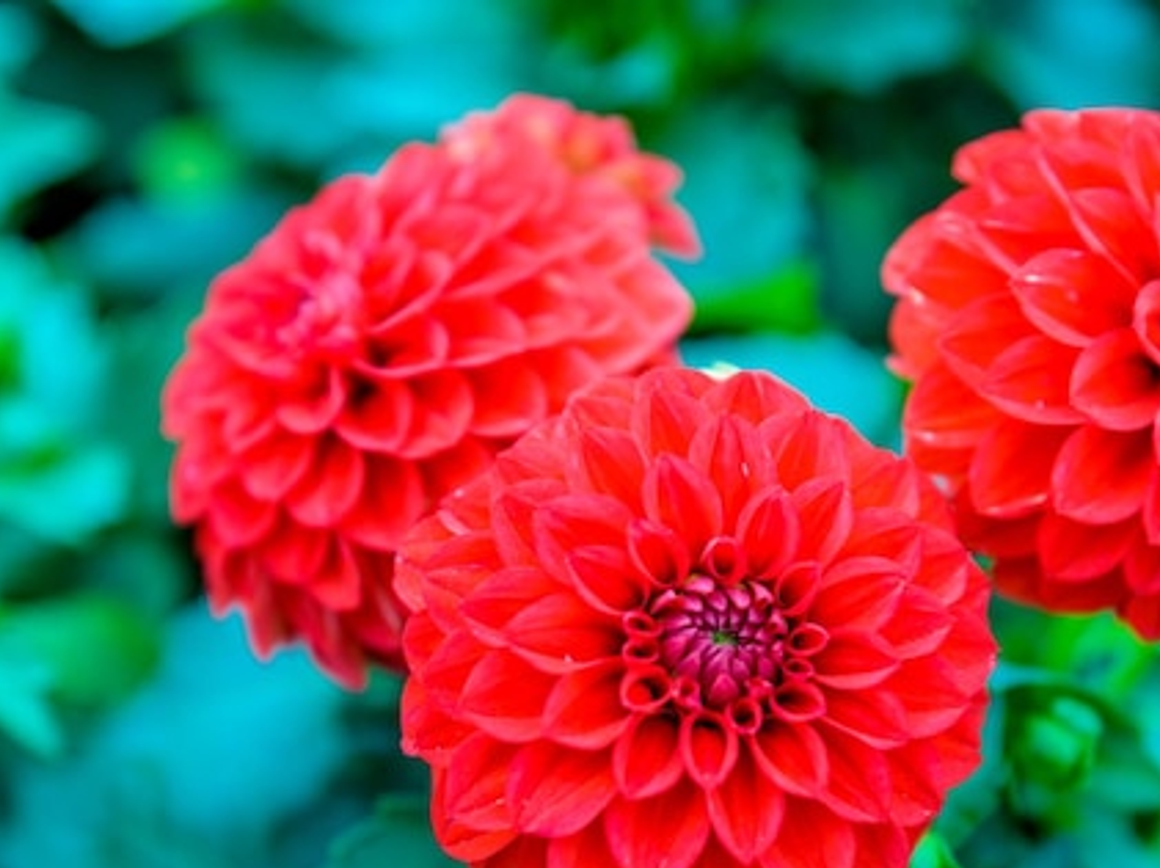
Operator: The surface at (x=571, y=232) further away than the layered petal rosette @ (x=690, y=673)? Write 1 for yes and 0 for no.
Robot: 1
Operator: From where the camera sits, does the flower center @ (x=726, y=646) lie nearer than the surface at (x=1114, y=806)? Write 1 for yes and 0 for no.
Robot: 1
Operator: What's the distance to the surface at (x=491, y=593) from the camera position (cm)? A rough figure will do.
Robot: Approximately 40 centimeters.
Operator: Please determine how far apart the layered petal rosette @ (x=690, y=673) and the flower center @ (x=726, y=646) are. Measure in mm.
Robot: Approximately 7 millimeters.
